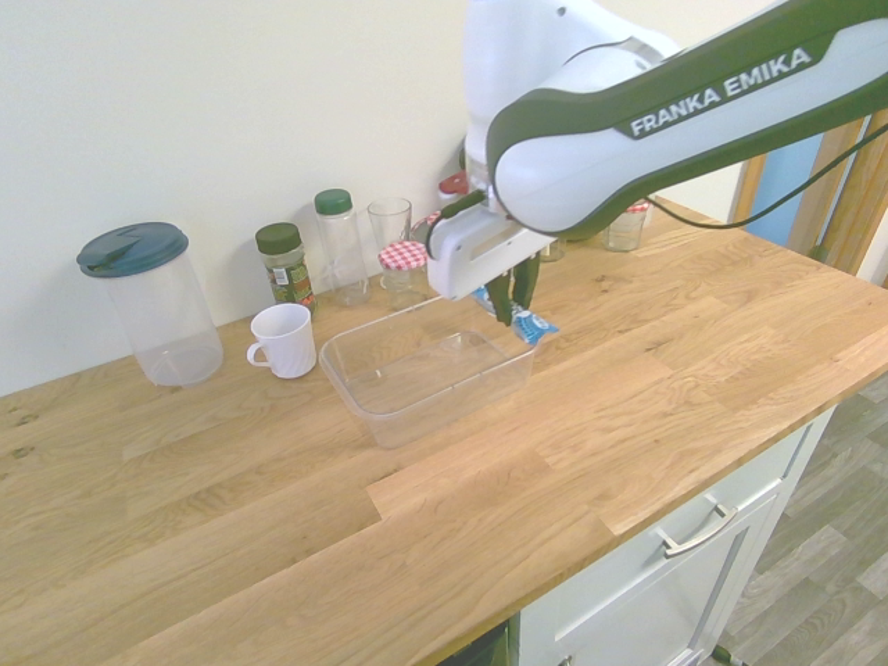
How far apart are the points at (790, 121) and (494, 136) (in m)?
0.17
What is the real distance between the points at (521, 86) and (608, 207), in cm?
13.7
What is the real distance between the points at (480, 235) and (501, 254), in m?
0.04
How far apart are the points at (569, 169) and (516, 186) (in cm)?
3.7
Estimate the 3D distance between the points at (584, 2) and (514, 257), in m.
0.23
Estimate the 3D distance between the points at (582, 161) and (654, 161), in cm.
3.9
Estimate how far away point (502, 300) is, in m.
0.61
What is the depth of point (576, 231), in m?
0.35
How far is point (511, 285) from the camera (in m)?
0.59
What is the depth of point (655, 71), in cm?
28.3
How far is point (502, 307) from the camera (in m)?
0.63
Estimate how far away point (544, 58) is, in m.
0.39
